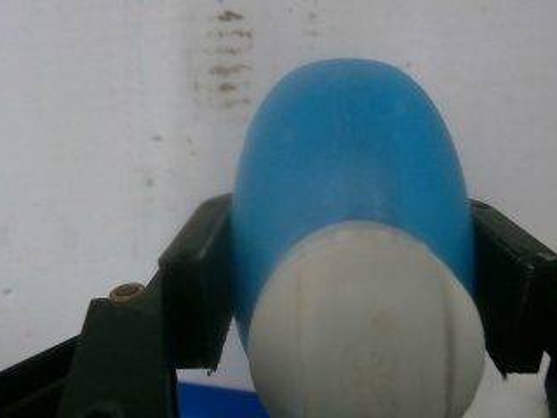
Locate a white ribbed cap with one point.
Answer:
(366, 321)

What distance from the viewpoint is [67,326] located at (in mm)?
304

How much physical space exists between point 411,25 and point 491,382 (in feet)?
0.82

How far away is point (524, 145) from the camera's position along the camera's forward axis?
0.23 metres

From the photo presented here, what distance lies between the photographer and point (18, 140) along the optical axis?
28.6 centimetres

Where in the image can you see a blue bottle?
(352, 164)

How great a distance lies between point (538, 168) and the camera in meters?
0.23

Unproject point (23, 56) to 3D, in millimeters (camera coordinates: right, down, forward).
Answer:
(-178, -107, 276)

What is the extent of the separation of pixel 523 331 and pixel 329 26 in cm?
22.0

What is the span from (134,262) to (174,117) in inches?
4.31

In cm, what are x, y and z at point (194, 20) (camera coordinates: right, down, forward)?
(-5.5, -12.5, 25.3)

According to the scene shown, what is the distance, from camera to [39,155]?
28.5 cm

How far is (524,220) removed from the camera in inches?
9.37

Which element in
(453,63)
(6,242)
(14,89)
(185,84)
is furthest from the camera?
(6,242)

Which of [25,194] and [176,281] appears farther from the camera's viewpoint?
[25,194]

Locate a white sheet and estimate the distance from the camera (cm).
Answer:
(67, 131), 27.9 cm

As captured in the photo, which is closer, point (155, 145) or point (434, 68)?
point (434, 68)

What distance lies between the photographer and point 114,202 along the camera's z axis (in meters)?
0.28

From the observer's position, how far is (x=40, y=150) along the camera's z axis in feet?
0.93

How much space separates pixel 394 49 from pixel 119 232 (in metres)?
0.23
